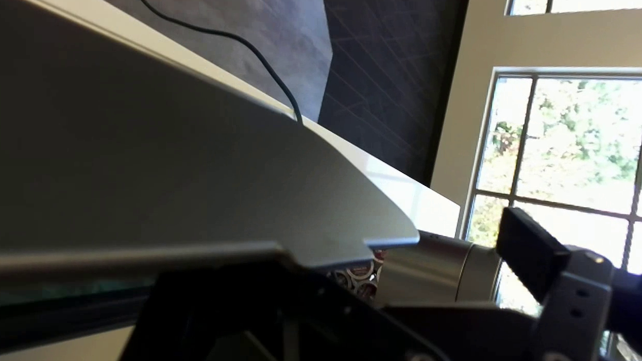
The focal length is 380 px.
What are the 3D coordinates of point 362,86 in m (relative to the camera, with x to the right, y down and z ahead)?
(0.267, -0.606, 2.427)

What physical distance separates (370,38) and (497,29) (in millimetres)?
1649

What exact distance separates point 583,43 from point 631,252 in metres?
1.640

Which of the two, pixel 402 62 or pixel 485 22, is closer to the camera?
pixel 402 62

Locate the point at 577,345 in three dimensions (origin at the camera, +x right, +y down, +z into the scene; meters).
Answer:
(0.049, 0.032, 0.072)

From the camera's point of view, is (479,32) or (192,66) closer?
(192,66)

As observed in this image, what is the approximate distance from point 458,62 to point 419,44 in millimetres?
703

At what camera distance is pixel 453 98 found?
3541 mm

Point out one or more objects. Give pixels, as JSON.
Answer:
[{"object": "lid", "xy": [173, 174]}]

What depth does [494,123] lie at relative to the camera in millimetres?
3378

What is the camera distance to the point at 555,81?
312.0 cm

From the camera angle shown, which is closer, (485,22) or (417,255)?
(417,255)

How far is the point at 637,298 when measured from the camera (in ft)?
0.357

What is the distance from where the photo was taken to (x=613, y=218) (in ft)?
9.209

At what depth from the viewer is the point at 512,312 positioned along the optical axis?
0.094m

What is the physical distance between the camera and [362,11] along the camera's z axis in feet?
7.495

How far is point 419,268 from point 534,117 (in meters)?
3.280

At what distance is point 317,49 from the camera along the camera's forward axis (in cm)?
199.7
